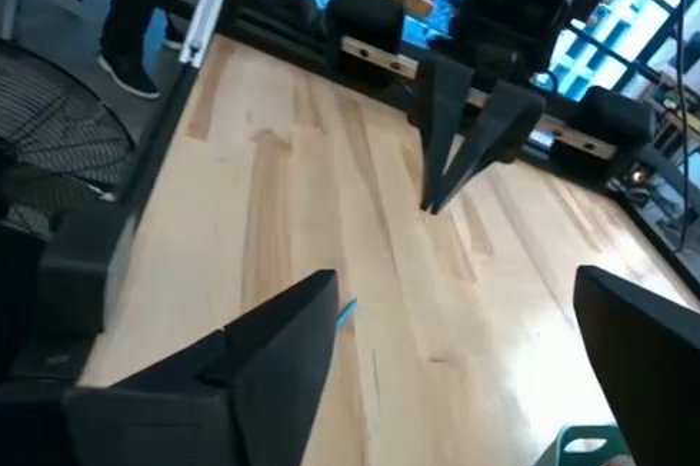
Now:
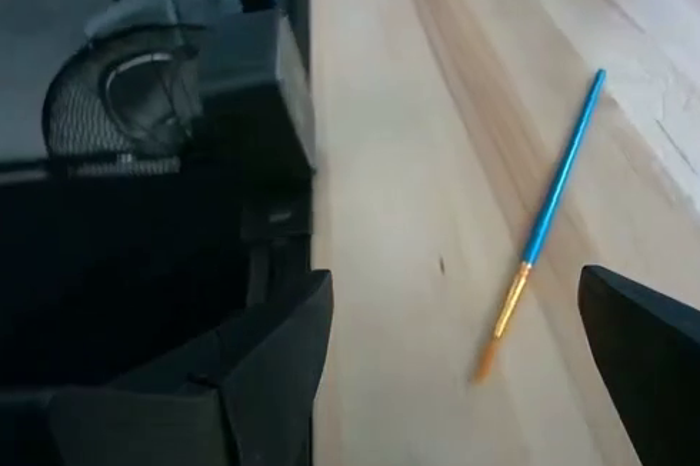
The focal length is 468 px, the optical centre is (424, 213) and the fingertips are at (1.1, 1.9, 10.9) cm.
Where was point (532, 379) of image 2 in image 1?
out of view
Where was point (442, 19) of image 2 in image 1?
[265, 214]
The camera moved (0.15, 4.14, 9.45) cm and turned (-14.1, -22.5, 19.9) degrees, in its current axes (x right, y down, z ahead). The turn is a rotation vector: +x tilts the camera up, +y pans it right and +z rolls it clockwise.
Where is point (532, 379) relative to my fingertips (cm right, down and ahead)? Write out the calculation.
In image 1: out of view, so can't triangulate
Depth ≈ 12.9 cm
Right of the camera = (x − centre x) × depth / focal length = (532 − 424) × 12.9 / 468 = 3.0 cm
Down from the camera = (y − centre y) × depth / focal length = (379 − 213) × 12.9 / 468 = 4.6 cm
Offset = (right, down, depth) − fingertips = (3.0, 4.6, 12.9) − (1.1, 1.9, 10.9) = (1.9, 2.7, 2.0) cm
Between the fingers? no
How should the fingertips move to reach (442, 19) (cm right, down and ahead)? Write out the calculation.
In image 1: (265, 214)
Lens distortion: small
Corrected for the turn = (265, 214) rotated by (14.1, 22.5, -19.9) degrees = (440, 122)
Disparity in y = 122 − 19 = 103 px
Pixels from centre = 122 − 213 = -91 px
Depth = (focal length × move down − pixels from centre × move ahead) / disparity = (468 × 4.14 − (-91) × 9.45) / 103 = (1937.52 − (-859.95)) / 103 = 2797.47 / 103 = 27.2 cm
Right of the camera = (x − centre x) × depth / focal length = (442 − 424) × 27.2 / 468 = 1.0 cm
Down from the camera = (y − centre y) × depth / focal length = (19 − 213) × 27.2 / 468 = -11.3 cm
Offset = (right, down, depth) − fingertips = (1.0, -11.3, 27.2) − (1.1, 1.9, 10.9) = (-0.1, -13.2, 16.3) cm
Between the fingers? no
